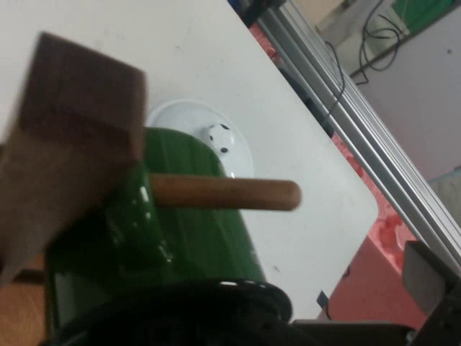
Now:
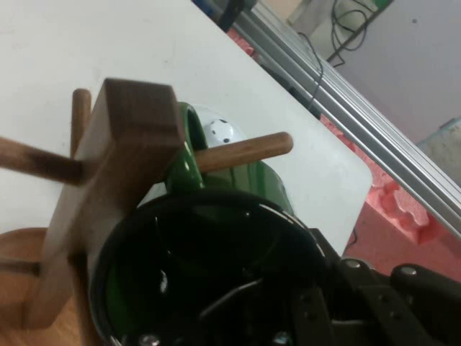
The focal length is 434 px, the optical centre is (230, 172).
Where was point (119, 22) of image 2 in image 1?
out of view
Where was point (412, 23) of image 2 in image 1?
[446, 53]
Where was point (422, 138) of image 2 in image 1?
[435, 175]
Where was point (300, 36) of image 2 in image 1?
[327, 45]
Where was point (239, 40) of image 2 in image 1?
[262, 38]
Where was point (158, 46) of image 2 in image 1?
[170, 29]
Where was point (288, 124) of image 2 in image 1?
[297, 140]
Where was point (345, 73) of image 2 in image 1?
[367, 93]
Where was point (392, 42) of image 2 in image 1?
[422, 70]
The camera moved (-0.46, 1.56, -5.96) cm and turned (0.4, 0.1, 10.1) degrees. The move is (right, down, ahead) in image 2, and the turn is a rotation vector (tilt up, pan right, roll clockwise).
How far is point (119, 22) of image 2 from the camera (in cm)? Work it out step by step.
In image 1: out of view, so can't triangulate
Estimated depth ≈ 59.1 cm
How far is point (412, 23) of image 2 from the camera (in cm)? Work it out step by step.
In image 1: (446, 53)
Lens distortion: small
With the camera's turn undone = (446, 53) rotated by (-0.4, -0.1, -10.1) degrees = (421, 21)
Disparity in x = 421 - 412 = 9 px, too small to triangulate
Estimated depth ≈ 93.2 cm
